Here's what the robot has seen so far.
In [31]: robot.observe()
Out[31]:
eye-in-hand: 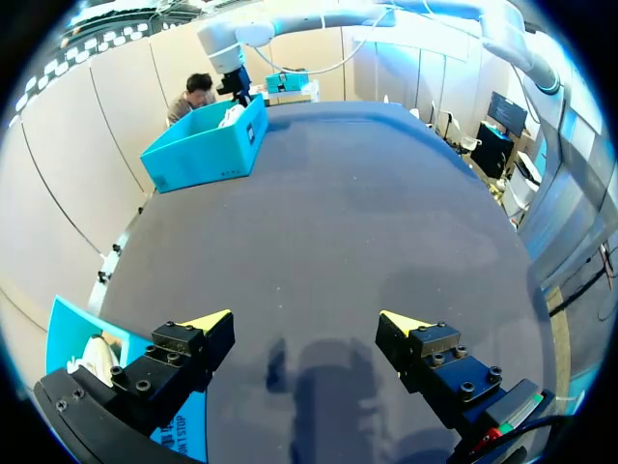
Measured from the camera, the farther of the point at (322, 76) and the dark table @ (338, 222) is the point at (322, 76).
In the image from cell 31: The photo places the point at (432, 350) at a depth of 6.0 cm.
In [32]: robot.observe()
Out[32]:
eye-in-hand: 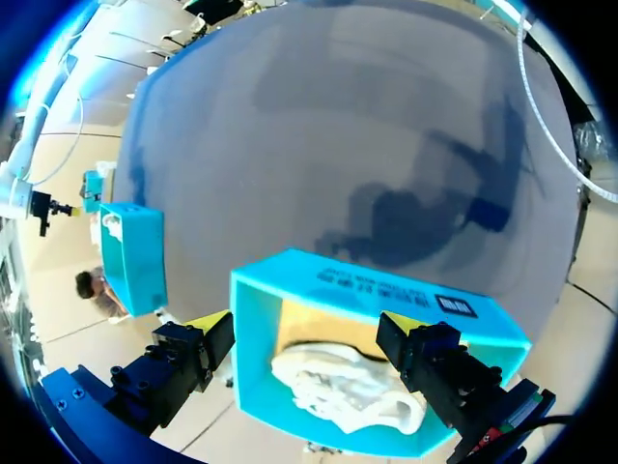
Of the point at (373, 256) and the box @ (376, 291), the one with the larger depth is the point at (373, 256).
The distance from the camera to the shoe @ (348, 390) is 23.4 cm.
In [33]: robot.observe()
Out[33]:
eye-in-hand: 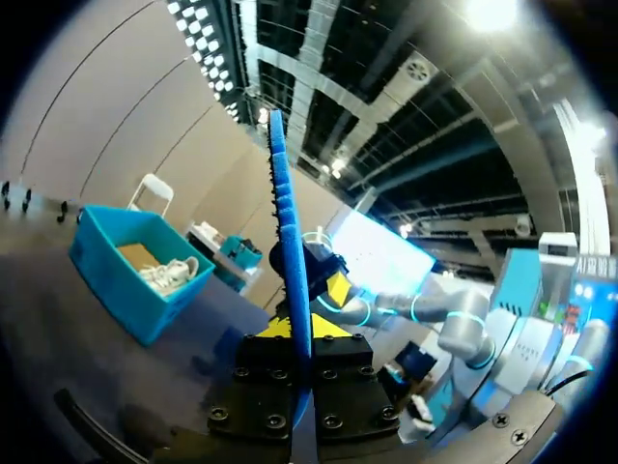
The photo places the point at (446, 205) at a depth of 457.1 cm.
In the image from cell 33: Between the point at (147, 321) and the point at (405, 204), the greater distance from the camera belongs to the point at (405, 204).
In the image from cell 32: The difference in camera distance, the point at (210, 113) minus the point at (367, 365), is 9.8 cm.
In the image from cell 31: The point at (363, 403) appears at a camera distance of 17.5 cm.
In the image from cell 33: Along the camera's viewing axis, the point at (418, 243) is 620.9 cm out.
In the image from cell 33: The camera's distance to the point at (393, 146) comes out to 444.7 cm.
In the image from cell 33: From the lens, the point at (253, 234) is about 242.3 cm away.
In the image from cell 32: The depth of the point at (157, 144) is 46.9 cm.
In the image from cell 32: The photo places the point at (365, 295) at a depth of 20.3 cm.
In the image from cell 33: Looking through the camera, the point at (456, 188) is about 393.5 cm away.
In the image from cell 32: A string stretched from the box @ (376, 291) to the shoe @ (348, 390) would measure 16.6 cm.
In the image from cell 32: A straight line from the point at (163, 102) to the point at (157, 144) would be 17.6 cm long.
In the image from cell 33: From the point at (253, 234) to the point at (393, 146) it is 413.0 cm.
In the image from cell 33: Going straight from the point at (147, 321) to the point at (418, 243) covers 720.5 cm.
